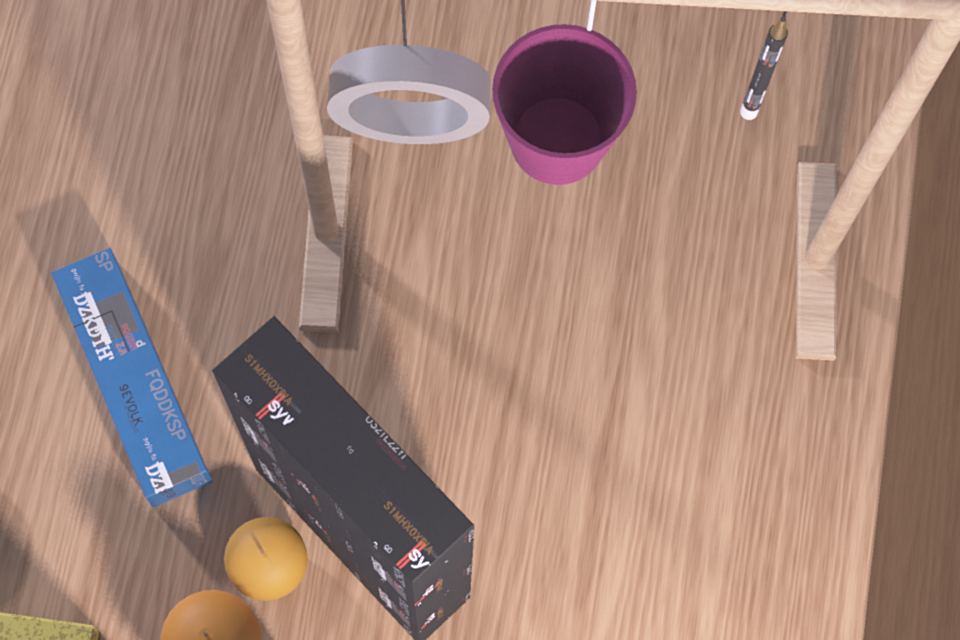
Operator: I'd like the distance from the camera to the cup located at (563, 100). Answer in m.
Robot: 1.24 m.
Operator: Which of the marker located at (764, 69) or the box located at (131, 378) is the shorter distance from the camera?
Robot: The marker.
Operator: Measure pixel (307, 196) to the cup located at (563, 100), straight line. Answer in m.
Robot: 0.29 m.
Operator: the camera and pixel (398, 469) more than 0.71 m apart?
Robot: Yes.
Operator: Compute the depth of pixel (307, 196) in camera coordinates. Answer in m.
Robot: 1.46 m.
